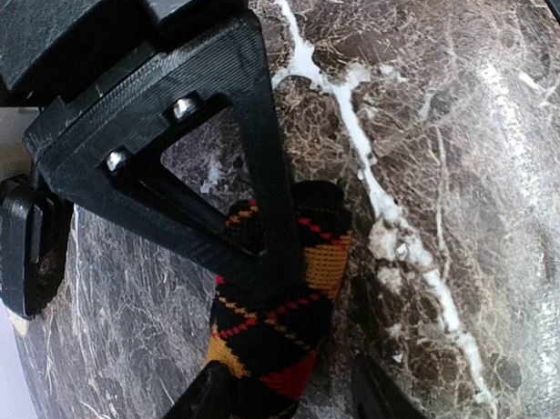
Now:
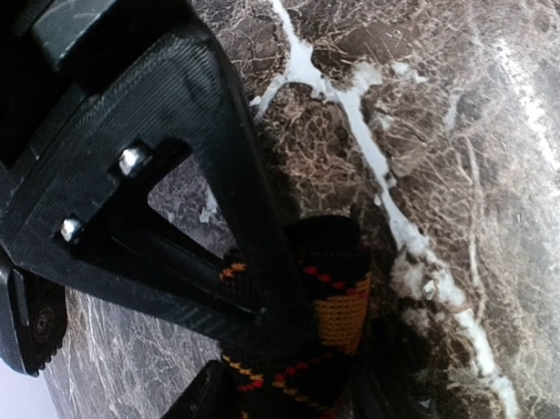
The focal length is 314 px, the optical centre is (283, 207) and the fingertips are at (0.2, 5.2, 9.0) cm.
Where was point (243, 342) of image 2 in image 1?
[244, 278]
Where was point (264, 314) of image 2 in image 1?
[262, 256]
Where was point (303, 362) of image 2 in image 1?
[292, 302]
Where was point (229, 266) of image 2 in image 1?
[236, 214]
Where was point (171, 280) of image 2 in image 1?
[189, 219]
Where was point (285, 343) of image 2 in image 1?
[279, 284]
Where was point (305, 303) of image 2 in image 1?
[298, 249]
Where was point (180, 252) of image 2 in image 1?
[191, 202]
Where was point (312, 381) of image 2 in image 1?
[300, 320]
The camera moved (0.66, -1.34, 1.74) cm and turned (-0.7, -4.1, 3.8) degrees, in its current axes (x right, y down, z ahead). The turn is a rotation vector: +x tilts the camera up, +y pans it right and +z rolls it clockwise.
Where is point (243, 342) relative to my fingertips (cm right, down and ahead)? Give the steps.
Match in image 1: (244, 278)
Lens distortion: too large to triangulate
Estimated depth ≈ 7.5 cm
Right of the camera ≈ -1.0 cm
Down from the camera ≈ 3.5 cm
From the fingertips = (right, down, depth) − fingertips = (-1.0, 3.5, 7.5) − (0.2, 5.2, 9.0) = (-1.2, -1.7, -1.5) cm
If I closed now, would that point be between the fingertips? no
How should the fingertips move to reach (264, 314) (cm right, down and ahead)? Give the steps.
Match in image 1: (262, 256)
Lens distortion: small
Without the rotation = (262, 256) rotated by (0.7, 4.1, -3.8) degrees = (288, 253)
Shift in y = 253 − 314 = -61 px
Pixels from centre = 253 − 207 = 46 px
Depth = (focal length × move down − pixels from centre × move ahead) ÷ shift = (314 × (-1.34) − 46 × 1.74) ÷ (-61) = (-420.76 − 80.04) ÷ (-61) = -500.8 ÷ (-61) = 8.2 cm
Right of the camera = (x − centre x) × depth ÷ focal length = (264 − 283) × 8.2 ÷ 314 = -0.5 cm
Down from the camera = (y − centre y) × depth ÷ focal length = (314 − 207) × 8.2 ÷ 314 = 2.8 cm
From the fingertips = (right, down, depth) − fingertips = (-0.5, 2.8, 8.2) − (0.2, 5.2, 9.0) = (-0.7, -2.4, -0.8) cm
If I closed now, would that point be between the fingertips? no
